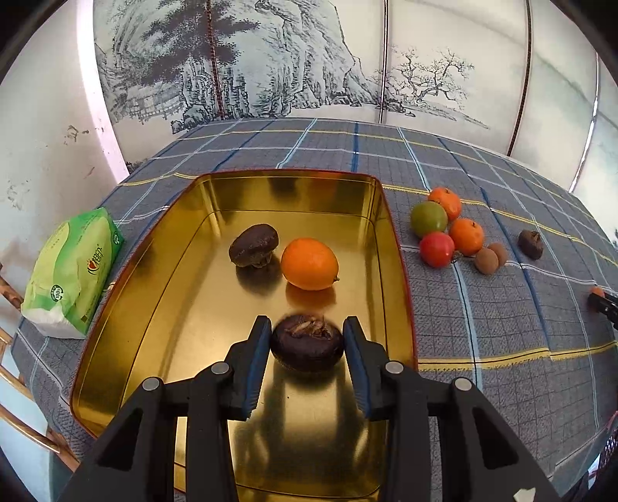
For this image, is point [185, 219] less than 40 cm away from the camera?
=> Yes.
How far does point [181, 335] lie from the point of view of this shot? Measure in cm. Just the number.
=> 15.1
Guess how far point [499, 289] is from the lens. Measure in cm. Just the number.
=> 16.9
